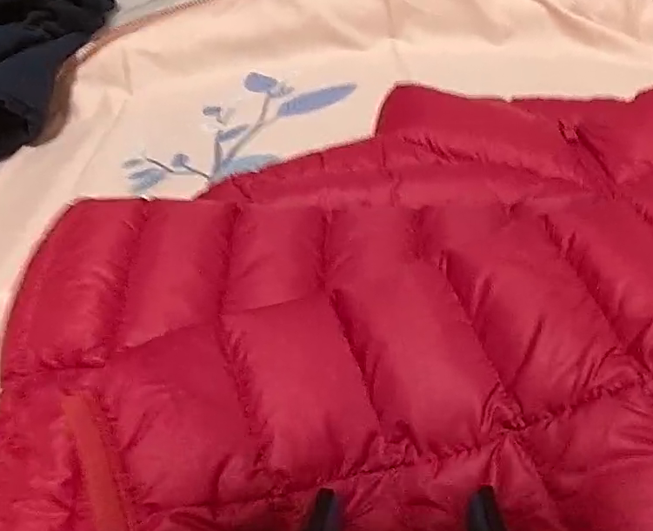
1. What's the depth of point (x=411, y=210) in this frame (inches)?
7.8 in.
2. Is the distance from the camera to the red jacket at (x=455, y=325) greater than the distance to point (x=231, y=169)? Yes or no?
No.
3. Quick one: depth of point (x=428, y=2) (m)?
0.429 m.
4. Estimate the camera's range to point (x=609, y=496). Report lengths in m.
0.098 m.
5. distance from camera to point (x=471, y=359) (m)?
0.133 m.
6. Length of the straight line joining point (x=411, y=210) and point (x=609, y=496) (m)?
0.127 m.
